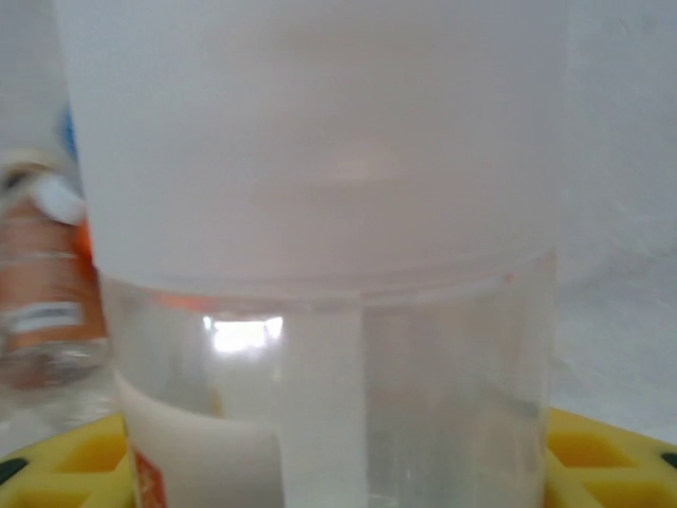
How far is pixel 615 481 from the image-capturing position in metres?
0.055

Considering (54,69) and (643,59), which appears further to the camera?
(54,69)

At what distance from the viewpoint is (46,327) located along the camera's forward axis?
201 mm

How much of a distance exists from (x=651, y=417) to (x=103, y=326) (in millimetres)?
261

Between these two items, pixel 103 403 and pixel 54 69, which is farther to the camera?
pixel 54 69

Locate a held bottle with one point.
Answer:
[328, 349]

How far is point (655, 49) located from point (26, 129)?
416mm

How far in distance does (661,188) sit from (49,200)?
31.5 cm

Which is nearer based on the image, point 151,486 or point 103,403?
point 151,486

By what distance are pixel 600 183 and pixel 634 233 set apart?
0.027m

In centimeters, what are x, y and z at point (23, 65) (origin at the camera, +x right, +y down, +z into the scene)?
(-26.1, -16.0, 34.7)

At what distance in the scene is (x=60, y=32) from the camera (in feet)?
1.116

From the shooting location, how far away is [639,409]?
0.166 meters

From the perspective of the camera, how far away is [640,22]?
19.9cm

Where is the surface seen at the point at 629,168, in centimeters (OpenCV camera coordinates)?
(13.4, -3.9, 18.6)

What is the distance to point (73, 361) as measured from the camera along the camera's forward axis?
0.741 feet

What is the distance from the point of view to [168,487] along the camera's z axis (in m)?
0.056

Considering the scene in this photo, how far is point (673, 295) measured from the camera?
0.171m
